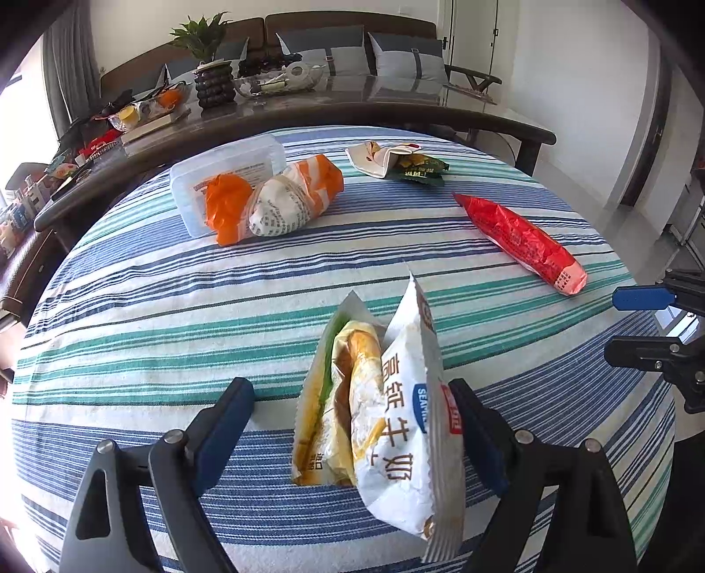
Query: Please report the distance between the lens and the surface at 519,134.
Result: around 45.7 cm
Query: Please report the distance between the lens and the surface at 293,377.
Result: around 12.2 cm
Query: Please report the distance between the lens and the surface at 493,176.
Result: around 27.0 cm
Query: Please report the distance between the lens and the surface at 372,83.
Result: around 59.9 cm
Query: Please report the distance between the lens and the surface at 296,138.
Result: around 33.2 cm
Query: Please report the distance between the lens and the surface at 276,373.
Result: around 12.3 cm
